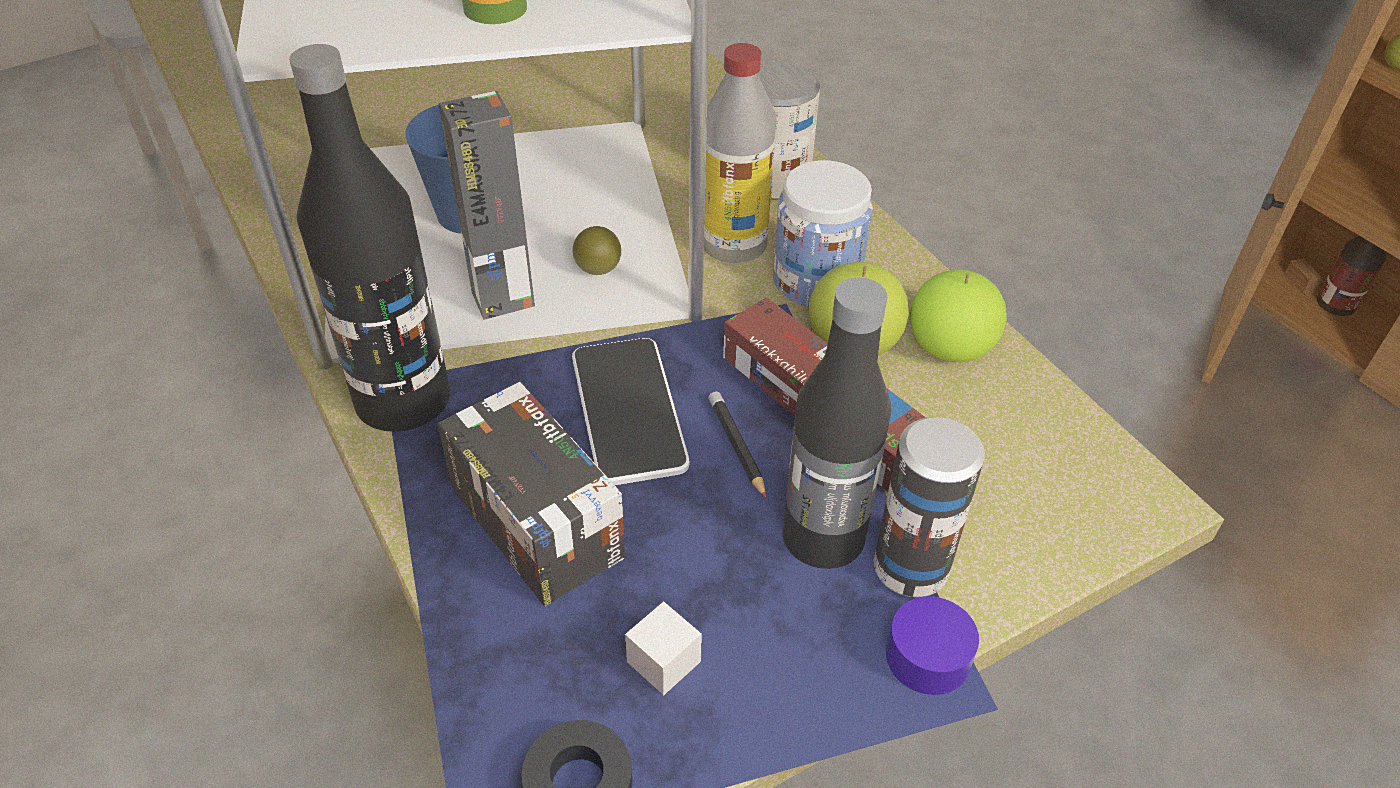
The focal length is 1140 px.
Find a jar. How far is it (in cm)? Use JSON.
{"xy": [819, 225], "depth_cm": 92.2}
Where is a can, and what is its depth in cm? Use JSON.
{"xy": [927, 505], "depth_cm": 70.7}
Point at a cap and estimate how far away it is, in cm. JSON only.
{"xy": [932, 645], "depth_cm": 72.5}
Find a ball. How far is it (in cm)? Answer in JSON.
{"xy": [597, 250], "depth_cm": 97.4}
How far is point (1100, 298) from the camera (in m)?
2.156
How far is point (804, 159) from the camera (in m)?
1.068
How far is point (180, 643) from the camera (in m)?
1.620
